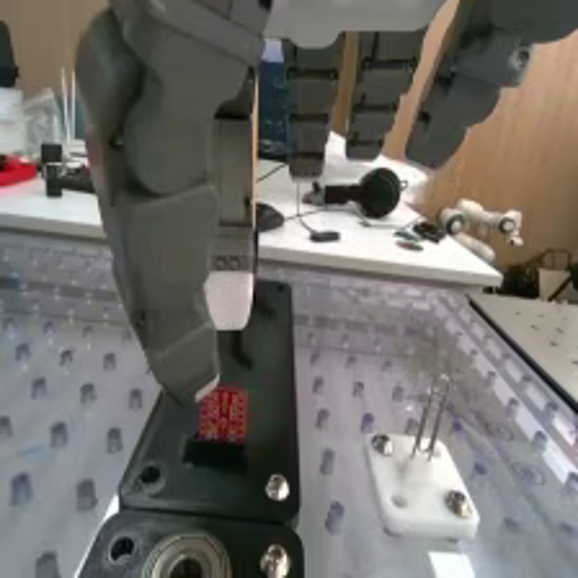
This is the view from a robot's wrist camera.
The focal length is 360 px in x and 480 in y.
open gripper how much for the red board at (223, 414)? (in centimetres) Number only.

1.8

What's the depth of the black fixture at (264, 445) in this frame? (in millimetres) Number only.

153

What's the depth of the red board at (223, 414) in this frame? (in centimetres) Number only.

14.4

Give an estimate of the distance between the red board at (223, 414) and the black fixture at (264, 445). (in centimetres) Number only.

2.2

